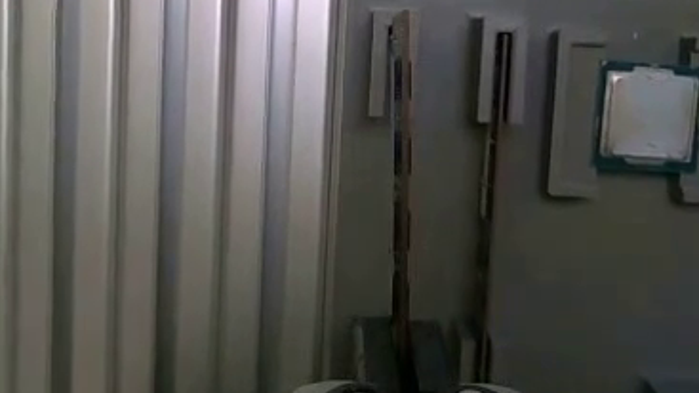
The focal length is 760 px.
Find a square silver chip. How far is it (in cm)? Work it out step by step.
Position in the image: (650, 109)
Edge pixels: (646, 164), (654, 67)
Size in the image = √((654 − 646)² + (164 − 67)²) = 97 px
Actual size ≈ 3.3 cm
Distance = focal length × actual size / size in the image = 760 × 3.3 / 97 = 25.9 cm
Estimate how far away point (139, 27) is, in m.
0.275
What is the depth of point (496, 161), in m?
0.267
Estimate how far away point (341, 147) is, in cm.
27.2
